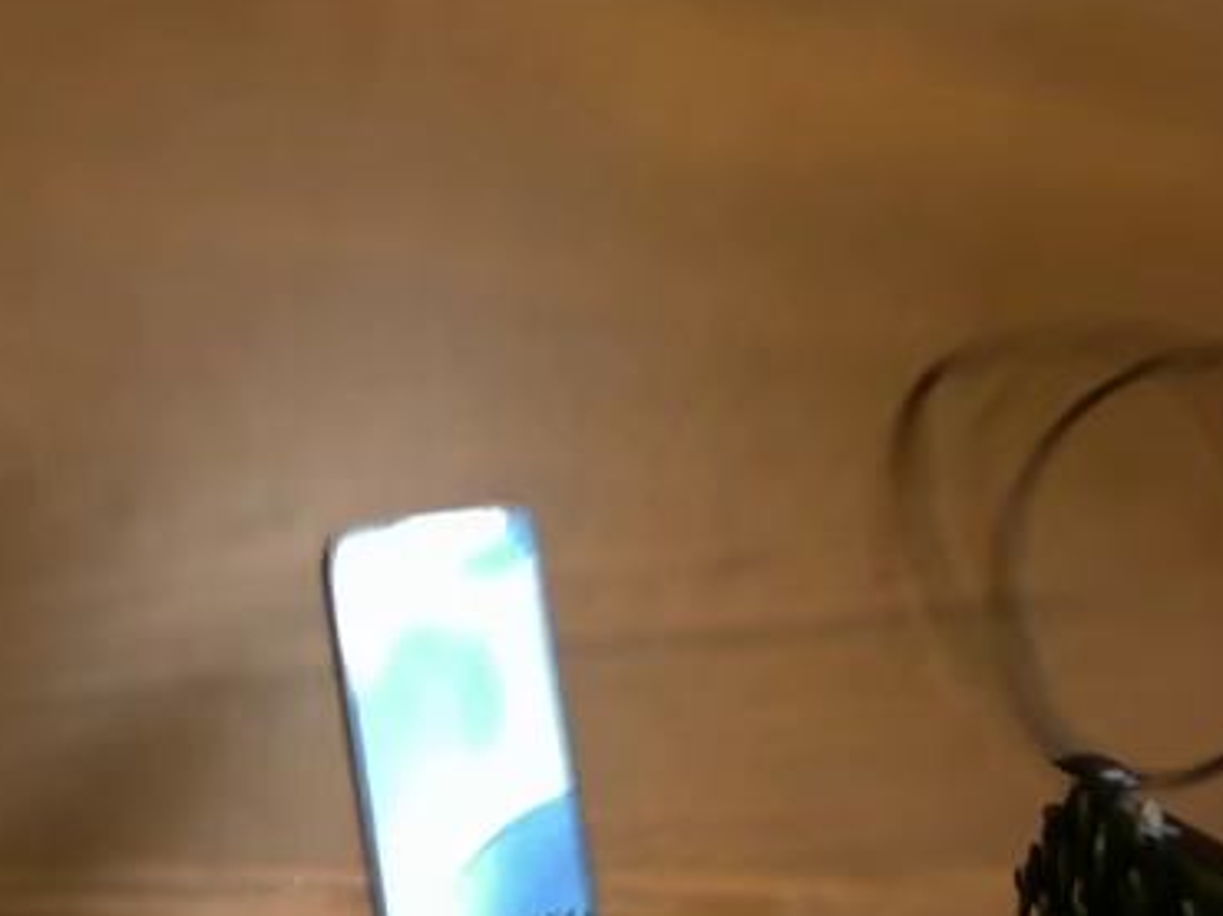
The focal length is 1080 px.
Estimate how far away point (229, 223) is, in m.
0.38
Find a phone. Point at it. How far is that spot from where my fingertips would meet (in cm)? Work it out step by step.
Where the fingertips would meet: pixel (444, 849), depth ≈ 9.5 cm
Phone: pixel (471, 815), depth ≈ 36.6 cm
Ahead = object depth - fingertip depth = 36.6 - 9.5 = 27.1 cm
Right of the fingertips ≈ 0.6 cm
Down from the fingertips ≈ 8.4 cm
Straight-line distance = √(ahead² + right² + down²) = √(27.1² + 0.6² + 8.4²) = 28.4 cm
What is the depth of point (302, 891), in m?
0.35
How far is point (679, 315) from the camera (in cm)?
43.0
